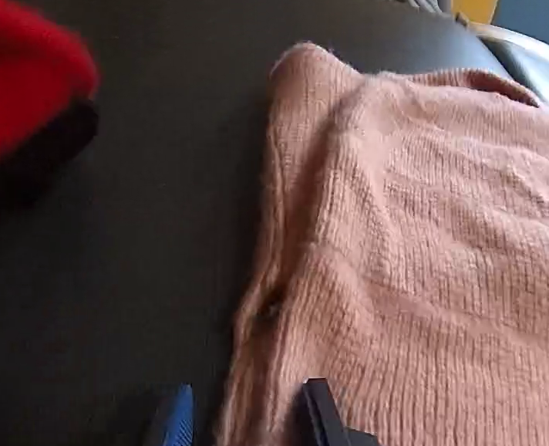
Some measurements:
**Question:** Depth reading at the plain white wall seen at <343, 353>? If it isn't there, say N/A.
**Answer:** N/A

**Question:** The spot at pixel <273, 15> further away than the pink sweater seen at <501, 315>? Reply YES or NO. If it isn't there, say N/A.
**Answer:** YES.

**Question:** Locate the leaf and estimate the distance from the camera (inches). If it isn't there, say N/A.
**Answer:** N/A

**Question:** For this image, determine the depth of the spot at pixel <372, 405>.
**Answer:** 4.3 inches.

